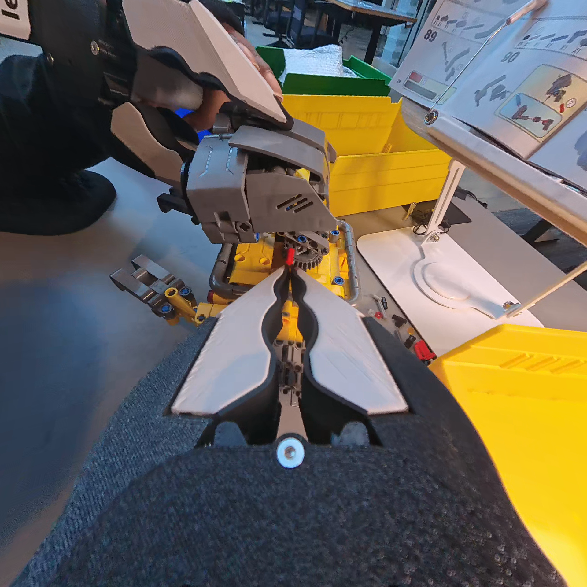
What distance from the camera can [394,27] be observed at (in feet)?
13.842

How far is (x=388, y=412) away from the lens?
0.208 feet

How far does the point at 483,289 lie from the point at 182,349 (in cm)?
38.4

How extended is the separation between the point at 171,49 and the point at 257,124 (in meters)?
0.053

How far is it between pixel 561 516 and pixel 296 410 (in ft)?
0.724

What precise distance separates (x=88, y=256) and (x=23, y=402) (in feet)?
0.527

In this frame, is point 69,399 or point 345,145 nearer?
point 69,399

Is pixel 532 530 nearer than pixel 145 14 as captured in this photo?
No

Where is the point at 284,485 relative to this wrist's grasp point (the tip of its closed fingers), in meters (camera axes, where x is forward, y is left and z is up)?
(-0.106, 0.002, -0.051)

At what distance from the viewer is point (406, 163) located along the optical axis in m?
0.352

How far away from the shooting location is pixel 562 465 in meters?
0.215

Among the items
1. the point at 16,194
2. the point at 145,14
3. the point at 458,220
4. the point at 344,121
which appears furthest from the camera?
the point at 344,121

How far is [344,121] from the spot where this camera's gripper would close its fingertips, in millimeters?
465

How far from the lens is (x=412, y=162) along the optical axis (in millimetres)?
355

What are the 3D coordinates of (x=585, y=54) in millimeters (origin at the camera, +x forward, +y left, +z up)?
(161, -190, 156)

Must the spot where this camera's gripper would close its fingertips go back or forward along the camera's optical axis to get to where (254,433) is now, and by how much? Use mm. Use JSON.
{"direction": "forward", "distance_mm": 44}

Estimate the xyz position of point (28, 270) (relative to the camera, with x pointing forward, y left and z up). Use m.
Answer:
(0.264, 0.284, 0.024)

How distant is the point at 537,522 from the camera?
0.188m

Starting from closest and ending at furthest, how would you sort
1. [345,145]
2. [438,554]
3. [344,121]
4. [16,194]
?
[438,554]
[16,194]
[344,121]
[345,145]

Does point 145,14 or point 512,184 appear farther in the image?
point 512,184

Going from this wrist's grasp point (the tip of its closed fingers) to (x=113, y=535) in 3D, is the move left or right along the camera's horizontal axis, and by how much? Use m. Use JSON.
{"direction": "left", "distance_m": 0.030}

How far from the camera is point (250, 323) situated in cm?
9.2

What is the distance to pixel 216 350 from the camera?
0.265 ft

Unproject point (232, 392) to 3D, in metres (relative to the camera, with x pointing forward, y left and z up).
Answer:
(0.068, 0.017, -0.027)

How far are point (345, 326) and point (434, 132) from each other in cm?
24.7

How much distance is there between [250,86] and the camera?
0.373 ft

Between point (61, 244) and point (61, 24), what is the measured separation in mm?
233
